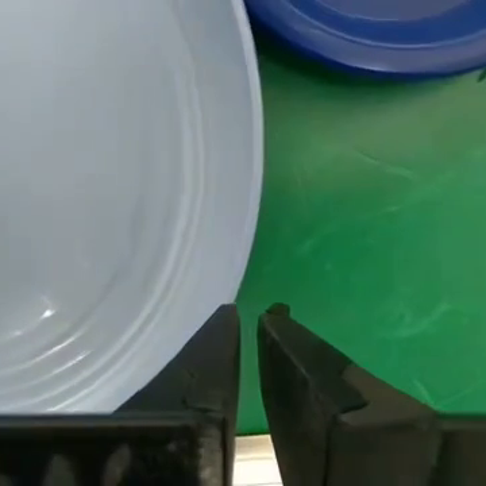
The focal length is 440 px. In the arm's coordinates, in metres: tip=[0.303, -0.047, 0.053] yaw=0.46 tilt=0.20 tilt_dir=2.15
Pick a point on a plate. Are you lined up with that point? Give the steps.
Plate: at (16, 139)
Going straight down, the gripper lands at: (238, 273)
Error right in the picture ≈ -0.082 m
Error up in the picture ≈ 0.052 m
Picture right, in the arm's axes = (cos(yaw), sin(yaw)) = (cos(0.46), sin(0.46)) = (0.896, 0.444)
Picture up, in the arm's axes = (-sin(yaw), cos(yaw)) = (-0.444, 0.896)
Move = error right · picture right + error up · picture up = -0.082 · (0.896, 0.444) + 0.052 · (-0.444, 0.896) = (-0.097, 0.010) m
New position = tip + move = (0.303, -0.047) + (-0.097, 0.010) = (0.206, -0.037) m
Length of the move = √((-0.097)² + 0.010²) = 0.098 m
Lined up (within 0.02 m)? 0.098 ≥ 0.02, so no
